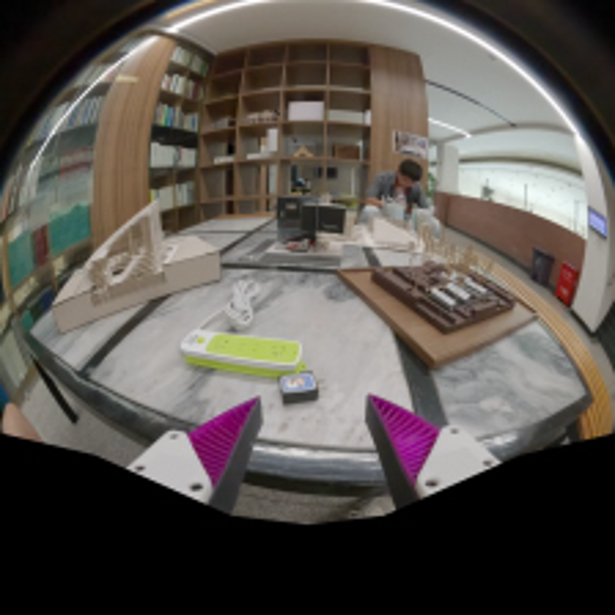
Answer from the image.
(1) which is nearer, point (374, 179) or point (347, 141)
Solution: point (374, 179)
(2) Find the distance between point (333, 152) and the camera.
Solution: 282.1 centimetres, roughly.
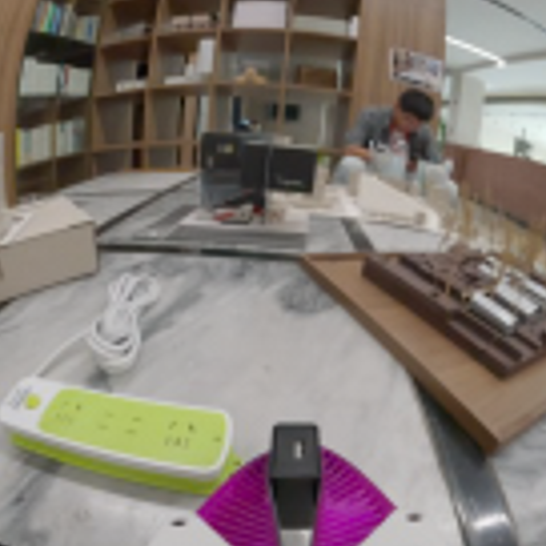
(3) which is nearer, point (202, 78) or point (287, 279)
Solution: point (287, 279)
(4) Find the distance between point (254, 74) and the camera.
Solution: 253.6 centimetres, roughly.
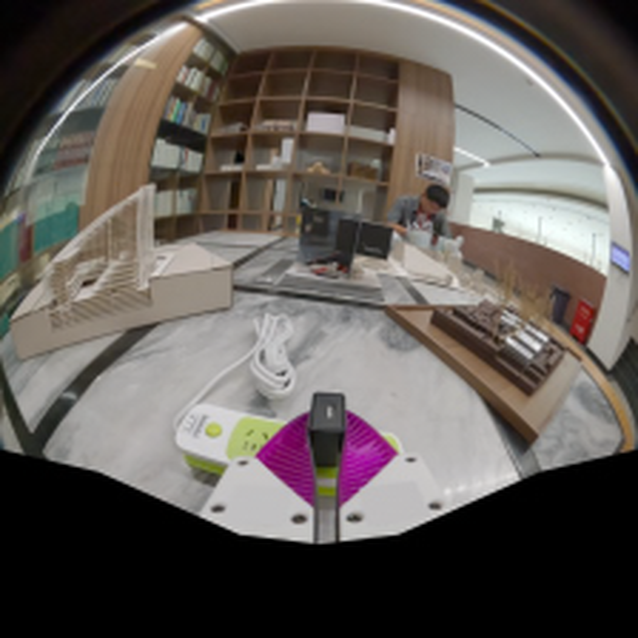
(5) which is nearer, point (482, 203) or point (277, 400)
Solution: point (277, 400)
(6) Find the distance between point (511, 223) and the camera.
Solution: 509.0 centimetres, roughly.
